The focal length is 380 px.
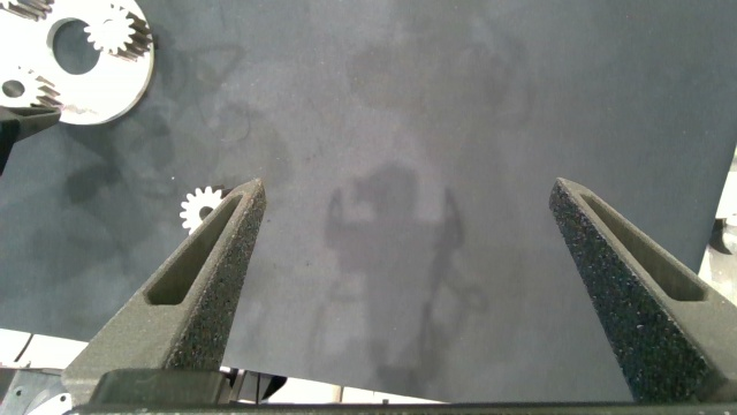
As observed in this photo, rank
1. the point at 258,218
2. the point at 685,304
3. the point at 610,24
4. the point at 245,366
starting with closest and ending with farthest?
the point at 685,304, the point at 258,218, the point at 610,24, the point at 245,366

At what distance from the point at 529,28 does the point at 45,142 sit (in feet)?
1.55

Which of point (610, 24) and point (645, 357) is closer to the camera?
point (645, 357)

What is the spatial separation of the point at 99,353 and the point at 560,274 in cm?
38.6

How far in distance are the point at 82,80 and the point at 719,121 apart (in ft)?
1.95

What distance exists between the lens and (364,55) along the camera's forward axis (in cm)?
34.6

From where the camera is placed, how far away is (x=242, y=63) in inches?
13.71

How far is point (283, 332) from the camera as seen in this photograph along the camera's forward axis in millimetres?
381

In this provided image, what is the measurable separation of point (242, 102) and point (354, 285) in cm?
20.7

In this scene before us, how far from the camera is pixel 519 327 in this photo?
0.38 meters

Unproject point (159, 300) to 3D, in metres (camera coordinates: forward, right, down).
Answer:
(0.081, -0.047, 0.020)

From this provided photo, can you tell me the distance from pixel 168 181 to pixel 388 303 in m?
0.25

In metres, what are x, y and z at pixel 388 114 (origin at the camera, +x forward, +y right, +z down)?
(0.353, 0.014, -0.088)

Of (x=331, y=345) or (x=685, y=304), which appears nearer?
(x=685, y=304)

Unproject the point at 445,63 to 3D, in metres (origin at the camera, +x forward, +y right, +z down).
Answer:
(0.347, 0.066, -0.134)

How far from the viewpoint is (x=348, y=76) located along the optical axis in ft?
1.15

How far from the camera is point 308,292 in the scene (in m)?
0.38

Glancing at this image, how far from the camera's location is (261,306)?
0.38 meters

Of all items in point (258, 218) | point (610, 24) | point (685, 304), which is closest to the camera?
point (685, 304)

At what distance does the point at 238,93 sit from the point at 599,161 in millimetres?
349

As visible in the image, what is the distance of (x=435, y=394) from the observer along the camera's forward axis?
1.272 ft

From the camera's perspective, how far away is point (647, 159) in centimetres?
35.5

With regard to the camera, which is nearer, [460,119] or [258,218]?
[258,218]
